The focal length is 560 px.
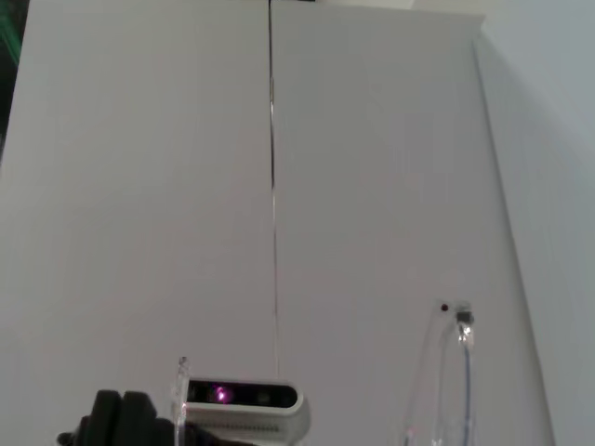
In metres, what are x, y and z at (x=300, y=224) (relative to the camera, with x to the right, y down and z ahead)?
(-0.004, 0.000, 0.851)

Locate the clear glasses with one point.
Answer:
(447, 381)

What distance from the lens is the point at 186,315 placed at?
30.82 inches

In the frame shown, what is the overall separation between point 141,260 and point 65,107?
28.1 centimetres

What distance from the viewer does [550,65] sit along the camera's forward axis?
0.767m

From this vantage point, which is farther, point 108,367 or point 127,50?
point 127,50

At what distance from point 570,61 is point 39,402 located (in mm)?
802

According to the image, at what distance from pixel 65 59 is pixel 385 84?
523mm

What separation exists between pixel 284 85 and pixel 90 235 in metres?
0.389

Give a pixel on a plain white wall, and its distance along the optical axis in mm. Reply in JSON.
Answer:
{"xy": [372, 168], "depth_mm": 899}

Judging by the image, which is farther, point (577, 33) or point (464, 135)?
point (464, 135)

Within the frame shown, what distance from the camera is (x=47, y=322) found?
2.490 feet

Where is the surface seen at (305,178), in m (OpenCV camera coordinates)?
(0.003, -0.071, 0.879)

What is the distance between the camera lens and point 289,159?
88.8cm

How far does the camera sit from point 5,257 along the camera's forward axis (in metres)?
0.786

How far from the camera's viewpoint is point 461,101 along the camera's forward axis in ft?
3.152

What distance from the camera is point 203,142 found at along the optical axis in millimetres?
882

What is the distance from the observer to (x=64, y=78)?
89.7 centimetres

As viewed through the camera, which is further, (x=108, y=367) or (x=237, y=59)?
(x=237, y=59)
